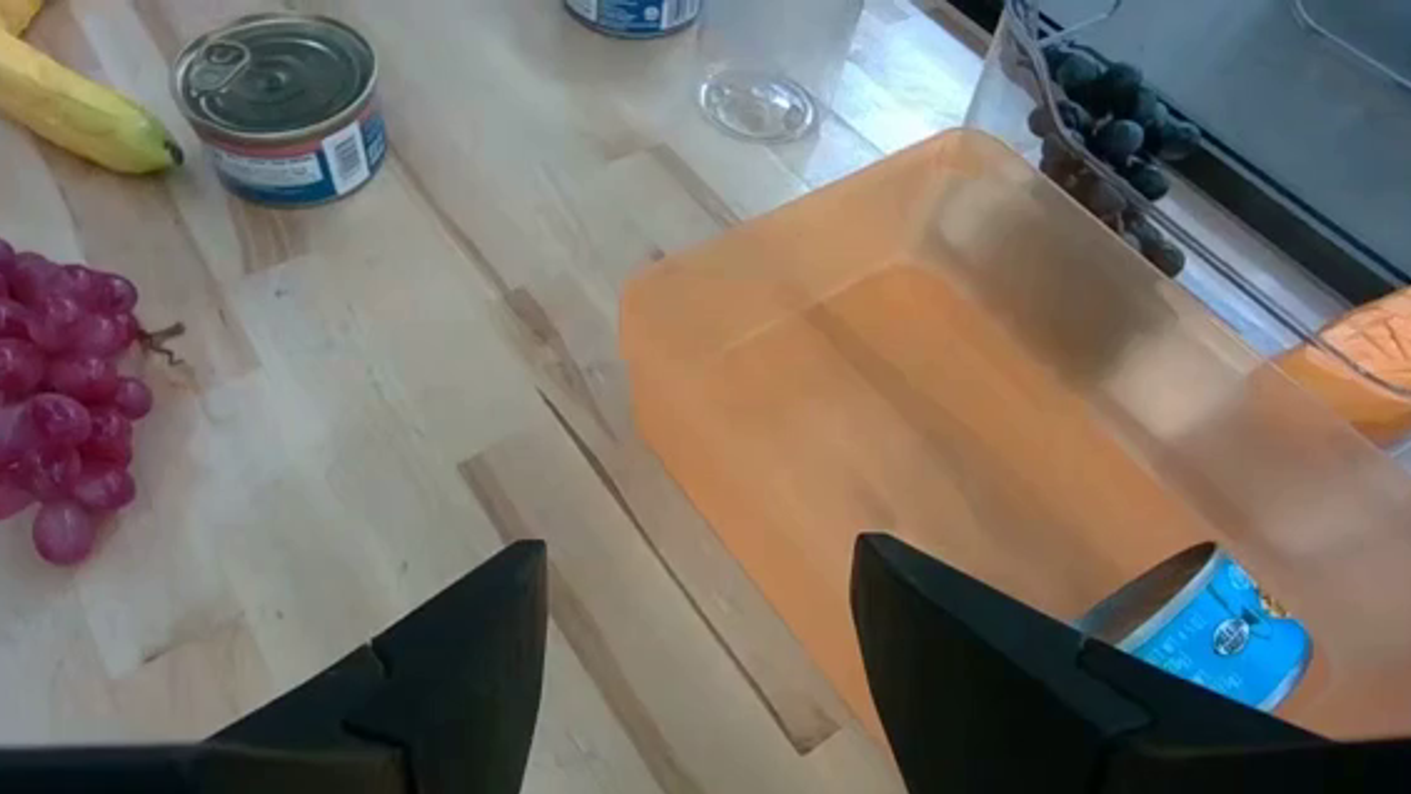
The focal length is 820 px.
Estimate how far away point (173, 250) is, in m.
0.35
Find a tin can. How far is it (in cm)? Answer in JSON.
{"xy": [275, 76], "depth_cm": 35.2}
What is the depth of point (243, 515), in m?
0.29
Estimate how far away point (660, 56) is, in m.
0.45
